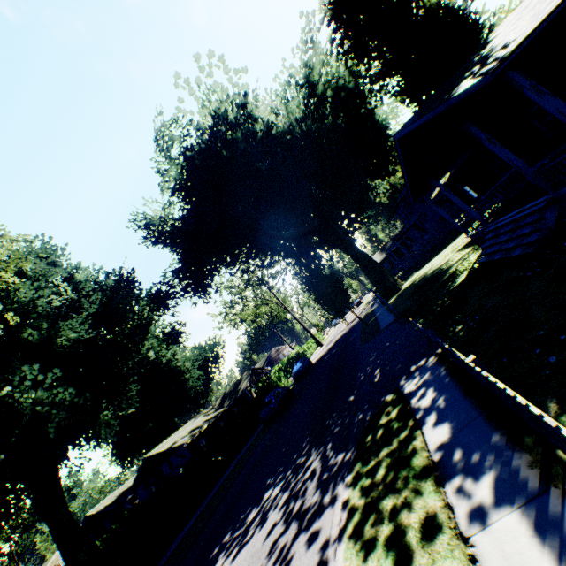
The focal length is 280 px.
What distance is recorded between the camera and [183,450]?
34.1m

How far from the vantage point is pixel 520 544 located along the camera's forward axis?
2.74 meters

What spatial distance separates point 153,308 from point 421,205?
118ft

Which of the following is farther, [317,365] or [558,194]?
[317,365]

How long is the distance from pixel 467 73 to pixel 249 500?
53.3ft

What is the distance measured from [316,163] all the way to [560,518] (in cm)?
2999

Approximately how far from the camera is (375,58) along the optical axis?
19125 millimetres

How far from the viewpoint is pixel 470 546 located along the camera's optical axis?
308cm

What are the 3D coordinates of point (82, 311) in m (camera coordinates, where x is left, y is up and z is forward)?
(17.58, -2.52, 24.84)

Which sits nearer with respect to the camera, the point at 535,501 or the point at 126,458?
the point at 535,501

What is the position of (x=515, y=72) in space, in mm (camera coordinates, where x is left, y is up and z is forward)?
(-5569, 5039, 6789)

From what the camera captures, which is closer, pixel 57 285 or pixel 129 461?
pixel 57 285

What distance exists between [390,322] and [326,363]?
1006 centimetres

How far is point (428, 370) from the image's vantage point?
25.1 ft

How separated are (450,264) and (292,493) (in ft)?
57.1

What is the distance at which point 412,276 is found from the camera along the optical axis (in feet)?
106

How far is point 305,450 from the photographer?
1032 centimetres

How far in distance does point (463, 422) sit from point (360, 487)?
7.84 ft

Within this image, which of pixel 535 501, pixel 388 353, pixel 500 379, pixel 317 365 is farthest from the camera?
pixel 317 365

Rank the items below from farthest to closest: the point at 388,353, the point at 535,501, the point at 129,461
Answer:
the point at 129,461
the point at 388,353
the point at 535,501

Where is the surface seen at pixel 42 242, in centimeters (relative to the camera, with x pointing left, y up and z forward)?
(1877, 315, 2212)

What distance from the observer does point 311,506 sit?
6648 millimetres

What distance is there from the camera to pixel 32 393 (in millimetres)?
17641
